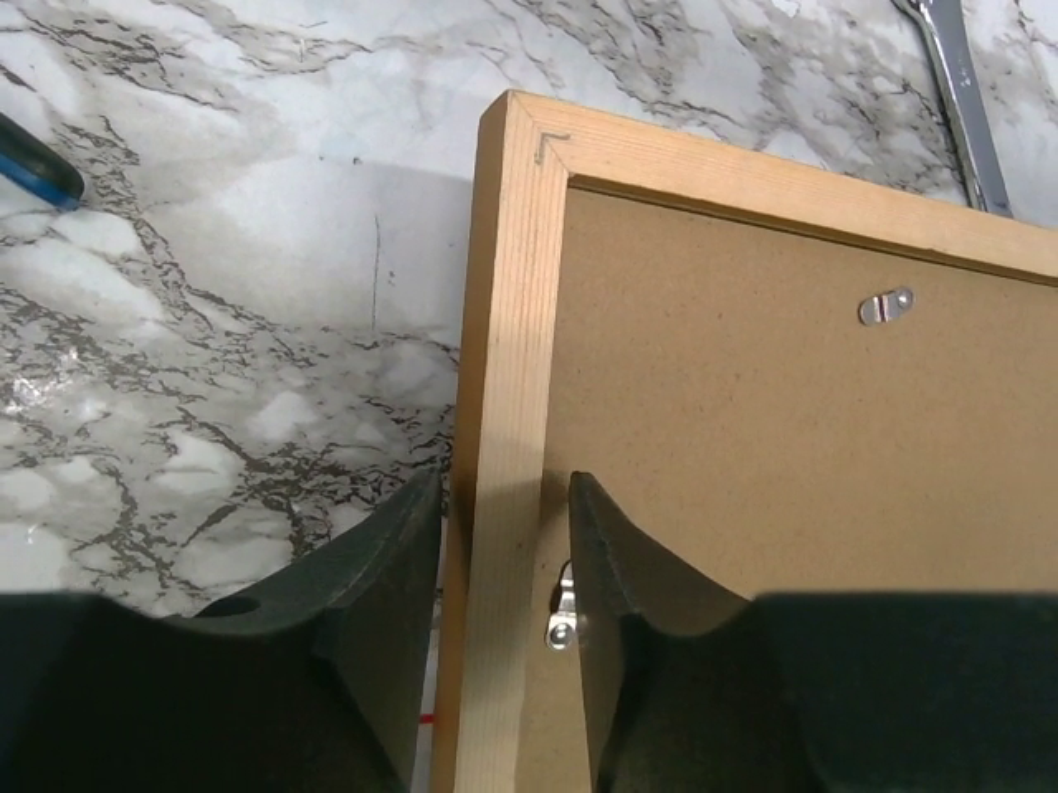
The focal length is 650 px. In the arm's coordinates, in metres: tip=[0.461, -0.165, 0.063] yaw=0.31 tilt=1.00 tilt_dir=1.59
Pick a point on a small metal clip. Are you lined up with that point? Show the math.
Small metal clip: at (556, 628)
Going straight down, the gripper lands at: (505, 486)
Gap right in the picture ≈ 0.015 m
Gap up in the picture ≈ -0.034 m
Picture right, in the arm's axes = (cos(yaw), sin(yaw)) = (cos(0.31), sin(0.31)) = (0.952, 0.305)
Picture up, in the arm's axes = (-sin(yaw), cos(yaw)) = (-0.305, 0.952)
Move = gap right · picture right + gap up · picture up = 0.015 · (0.952, 0.305) + (-0.034) · (-0.305, 0.952) = (0.025, -0.028) m
Goal = tip + move = (0.461, -0.165) + (0.025, -0.028) = (0.486, -0.193) m
Distance to move = √(0.025² + (-0.028)²) = 0.038 m
Lined up (within 0.02 m)? 0.038 ≥ 0.02, so no
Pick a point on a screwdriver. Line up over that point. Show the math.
Screwdriver: at (30, 164)
Going straight down, the gripper lands at: (505, 486)
Gap right in the picture ≈ -0.099 m
Gap up in the picture ≈ 0.070 m
Picture right, in the arm's axes = (cos(yaw), sin(yaw)) = (cos(0.31), sin(0.31)) = (0.952, 0.305)
Picture up, in the arm's axes = (-sin(yaw), cos(yaw)) = (-0.305, 0.952)
Move = gap right · picture right + gap up · picture up = -0.099 · (0.952, 0.305) + 0.070 · (-0.305, 0.952) = (-0.116, 0.036) m
Goal = tip + move = (0.461, -0.165) + (-0.116, 0.036) = (0.345, -0.129) m
Distance to move = √((-0.116)² + 0.036²) = 0.121 m
Lined up before the move (within 0.02 m)? 0.121 ≥ 0.02, so no
